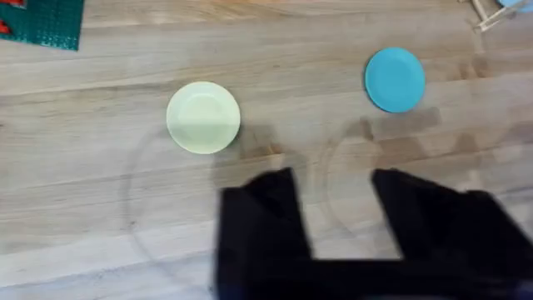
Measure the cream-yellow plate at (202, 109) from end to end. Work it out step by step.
Real size ≈ 11.5 cm
Edge pixels: (166, 117), (240, 117)
Apparent size = 240 - 166 = 74 px
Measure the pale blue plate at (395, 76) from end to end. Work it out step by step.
Real size ≈ 11.4 cm
Edge pixels: (395, 47), (395, 112)
Apparent size = 112 - 47 = 65 px
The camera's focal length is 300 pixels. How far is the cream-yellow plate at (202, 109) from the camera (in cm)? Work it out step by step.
Depth = focal length × real size / apparent size = 300 × 11.5 / 74 = 46.6 cm
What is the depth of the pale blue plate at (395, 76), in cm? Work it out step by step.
Depth = focal length × real size / apparent size = 300 × 11.4 / 65 = 52.6 cm
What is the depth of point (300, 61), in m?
0.516
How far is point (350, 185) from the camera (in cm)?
52.7
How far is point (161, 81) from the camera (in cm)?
47.9
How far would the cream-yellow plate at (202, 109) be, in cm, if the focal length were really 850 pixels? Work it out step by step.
Depth = focal length × real size / apparent size = 850 × 11.5 / 74 = 132.1 cm
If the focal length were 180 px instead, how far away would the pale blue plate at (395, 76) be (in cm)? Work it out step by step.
Depth = focal length × real size / apparent size = 180 × 11.4 / 65 = 31.6 cm
